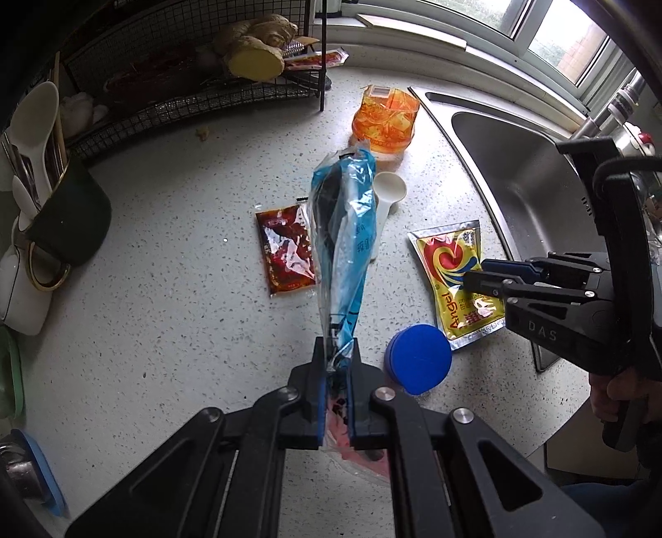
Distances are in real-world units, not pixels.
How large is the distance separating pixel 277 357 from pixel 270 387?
2.2 cm

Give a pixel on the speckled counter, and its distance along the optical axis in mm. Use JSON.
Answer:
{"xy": [174, 298], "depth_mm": 172}

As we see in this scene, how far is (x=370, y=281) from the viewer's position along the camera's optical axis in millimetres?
194

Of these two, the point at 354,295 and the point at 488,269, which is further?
the point at 488,269

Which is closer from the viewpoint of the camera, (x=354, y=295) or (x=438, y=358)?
(x=354, y=295)

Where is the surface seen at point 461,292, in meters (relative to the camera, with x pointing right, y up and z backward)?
(0.109, -0.014, -0.196)

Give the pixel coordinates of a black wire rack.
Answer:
[166, 83]

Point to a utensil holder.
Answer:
(62, 232)

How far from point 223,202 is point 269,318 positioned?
114mm

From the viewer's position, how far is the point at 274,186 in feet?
0.706

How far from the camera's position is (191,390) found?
15.2cm

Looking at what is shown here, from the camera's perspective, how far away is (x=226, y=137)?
233mm

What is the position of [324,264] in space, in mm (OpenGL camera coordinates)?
(-4, 5, -98)

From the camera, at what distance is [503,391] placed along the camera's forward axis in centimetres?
17.2

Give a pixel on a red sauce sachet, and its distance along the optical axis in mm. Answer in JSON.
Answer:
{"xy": [288, 248], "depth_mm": 191}

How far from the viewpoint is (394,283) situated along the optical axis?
195mm

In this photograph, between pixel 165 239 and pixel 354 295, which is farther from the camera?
pixel 165 239

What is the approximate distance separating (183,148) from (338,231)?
0.253 metres

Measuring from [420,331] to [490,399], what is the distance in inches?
4.10

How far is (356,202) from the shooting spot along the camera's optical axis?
0.096 metres

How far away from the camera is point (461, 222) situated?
0.224 m
